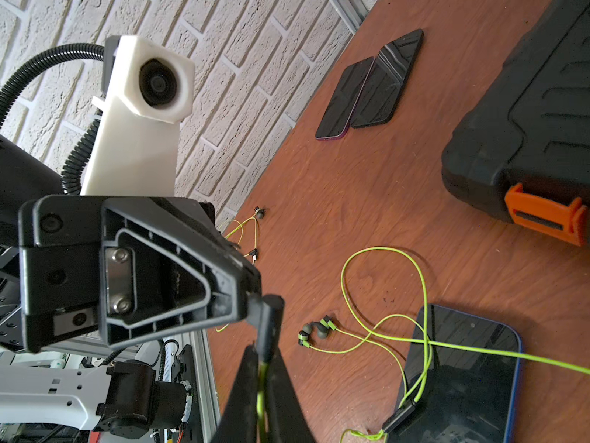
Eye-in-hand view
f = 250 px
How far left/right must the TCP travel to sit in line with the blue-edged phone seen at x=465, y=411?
141 millimeters right, more or less.
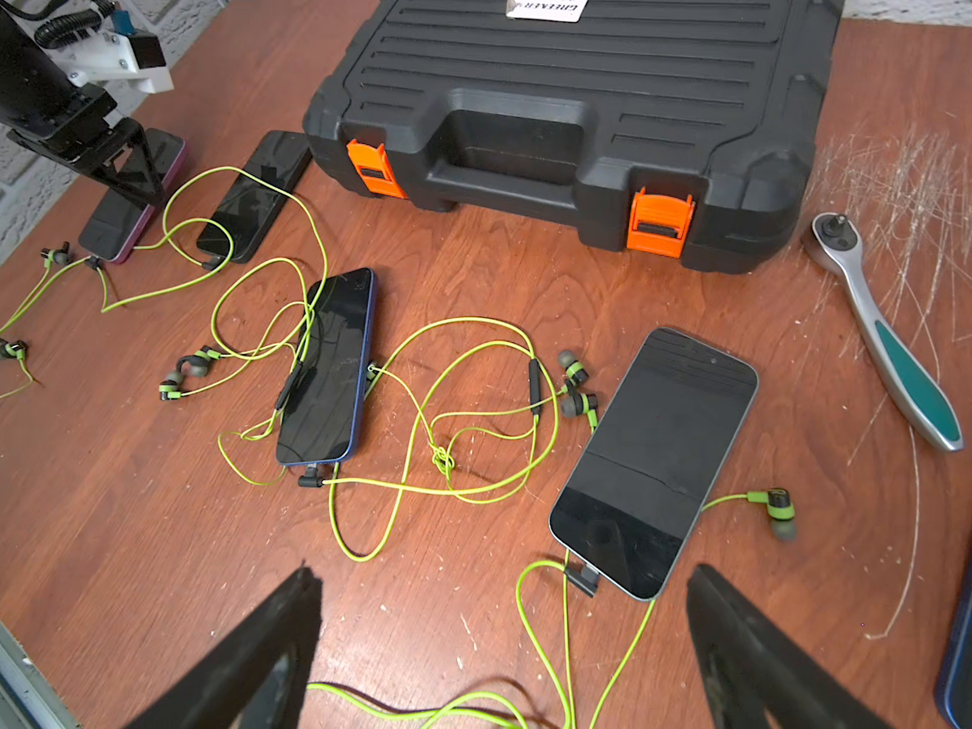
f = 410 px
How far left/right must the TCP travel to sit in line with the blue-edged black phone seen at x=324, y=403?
132 millimeters left, more or less.
